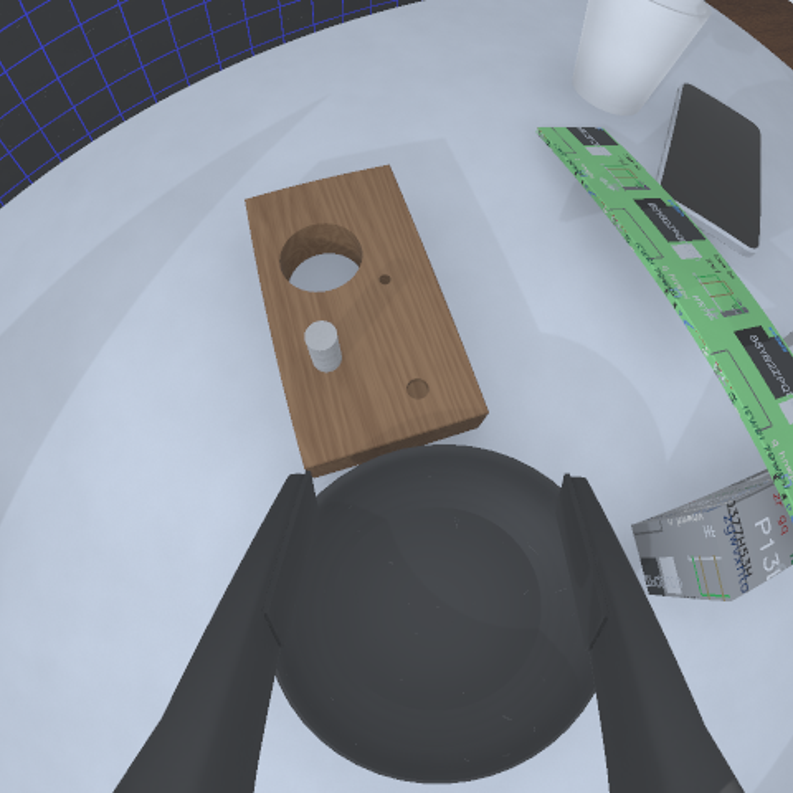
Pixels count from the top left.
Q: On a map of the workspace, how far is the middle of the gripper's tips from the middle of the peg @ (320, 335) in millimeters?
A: 62
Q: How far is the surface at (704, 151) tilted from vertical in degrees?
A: 90
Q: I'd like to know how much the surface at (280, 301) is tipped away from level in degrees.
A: 0
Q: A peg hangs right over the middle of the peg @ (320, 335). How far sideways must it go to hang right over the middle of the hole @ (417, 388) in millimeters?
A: 34
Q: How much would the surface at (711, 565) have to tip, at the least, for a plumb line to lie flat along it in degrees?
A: 0
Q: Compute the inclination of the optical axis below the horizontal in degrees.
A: 72
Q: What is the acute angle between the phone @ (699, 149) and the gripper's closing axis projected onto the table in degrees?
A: 64
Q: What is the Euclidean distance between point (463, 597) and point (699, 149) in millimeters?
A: 291
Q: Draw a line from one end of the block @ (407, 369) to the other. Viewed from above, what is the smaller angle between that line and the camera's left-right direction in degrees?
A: 72
